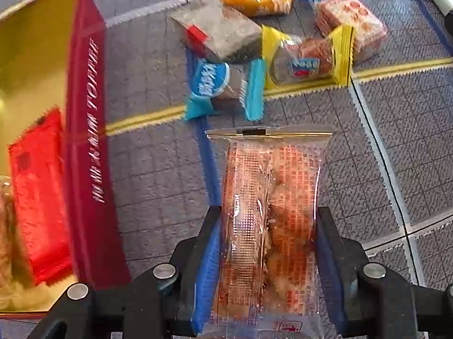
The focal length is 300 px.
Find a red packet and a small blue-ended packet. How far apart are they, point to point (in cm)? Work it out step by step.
Red packet: pixel (35, 155), depth ≈ 15.5 cm
Small blue-ended packet: pixel (219, 88), depth ≈ 16.2 cm
Difference across the image ≈ 13.8 cm
Depth difference = 16.2 − 15.5 = 0.7 cm
Total distance = √(difference across the image² + depth difference²) = √(13.8² + 0.7²) = 13.8 cm
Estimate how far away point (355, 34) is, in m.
0.181
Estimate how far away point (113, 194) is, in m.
0.162
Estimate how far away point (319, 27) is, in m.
0.206
